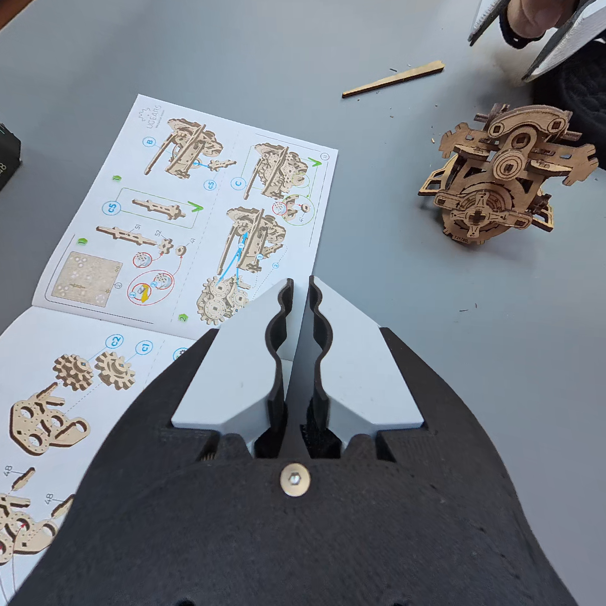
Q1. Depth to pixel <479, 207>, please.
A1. 15.1 cm

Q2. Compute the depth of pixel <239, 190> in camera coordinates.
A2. 16.7 cm

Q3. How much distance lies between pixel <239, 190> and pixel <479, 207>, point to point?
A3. 14.9 cm

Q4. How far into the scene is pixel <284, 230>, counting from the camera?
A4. 16.5 cm

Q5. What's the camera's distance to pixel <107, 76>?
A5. 17.5 cm

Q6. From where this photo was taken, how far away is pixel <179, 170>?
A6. 16.5 cm

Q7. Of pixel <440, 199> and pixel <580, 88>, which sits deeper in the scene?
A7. pixel <580, 88>

